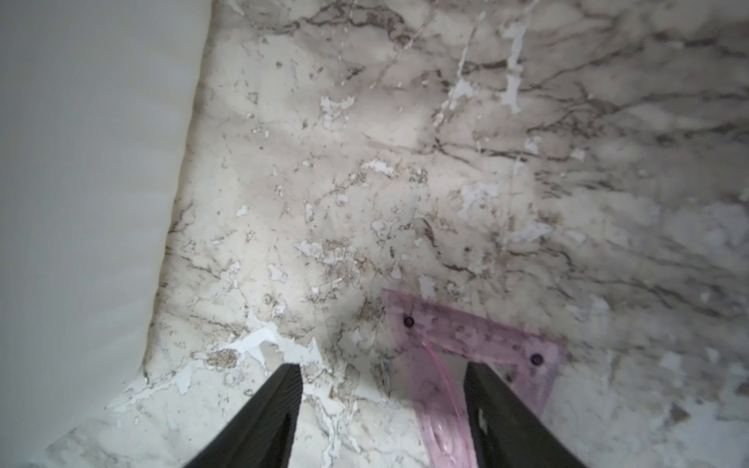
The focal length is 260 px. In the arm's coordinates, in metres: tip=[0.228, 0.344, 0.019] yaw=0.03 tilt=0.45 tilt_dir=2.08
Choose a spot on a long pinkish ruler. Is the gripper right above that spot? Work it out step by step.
Long pinkish ruler: at (430, 327)
Going straight down, the gripper lands at: (384, 362)
Gap right in the picture ~ 0.018 m
Gap up in the picture ~ 0.015 m
Picture right, in the arm's axes = (cos(yaw), sin(yaw)) = (cos(0.03), sin(0.03)) = (1.000, 0.030)
Picture up, in the arm's axes = (-sin(yaw), cos(yaw)) = (-0.030, 1.000)
Move = gap right * picture right + gap up * picture up = 0.018 * (1.000, 0.030) + 0.015 * (-0.030, 1.000) = (0.018, 0.016) m
New position = tip + move = (0.228, 0.344) + (0.018, 0.016) = (0.246, 0.360) m
Length of the move = sqrt(0.018**2 + 0.016**2) = 0.024 m
Lined up (within 0.02 m)? 0.024 >= 0.02, so no
